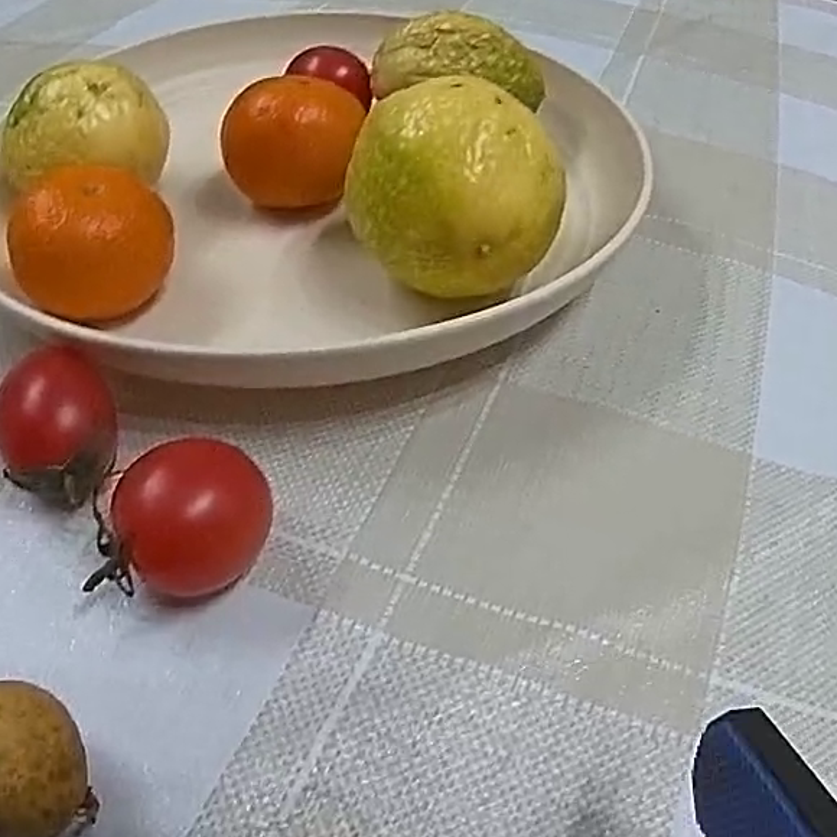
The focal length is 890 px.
**Question:** Suppose you stand behind the camera facing the same way. Which shoulder, right or left, is the red tomato at column 188, row 521 farther from?
1) left
2) right
**Answer:** 2) right

**Question:** Panning which way, right or left, would bring the red tomato at column 188, row 521 through the centre of the view before it exits?
1) right
2) left
**Answer:** 2) left

**Question:** If someone blew on the cream plate at column 269, row 300 from the side facing away from the middle of the photo, which way would it drift in the image, left or right?
1) left
2) right
**Answer:** 2) right

